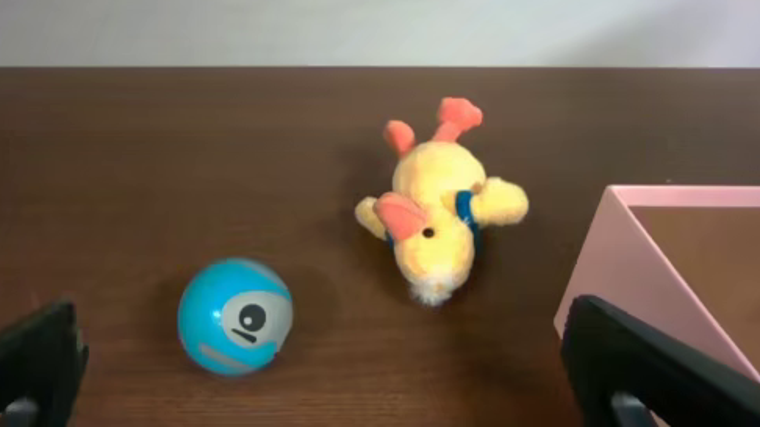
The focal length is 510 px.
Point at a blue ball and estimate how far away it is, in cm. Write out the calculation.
Location: (235, 312)
Edge pixels: (235, 258), (235, 374)
Apparent span = 374 - 258 = 116 px
Actual span ~ 5.5 cm
Distance = focal length * actual span / apparent span = 510 * 5.5 / 116 = 24.2 cm
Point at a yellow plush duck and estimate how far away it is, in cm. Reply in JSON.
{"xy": [429, 216], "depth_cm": 31.3}
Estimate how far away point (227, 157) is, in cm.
44.9
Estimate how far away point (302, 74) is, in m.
0.60
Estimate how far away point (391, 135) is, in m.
0.40
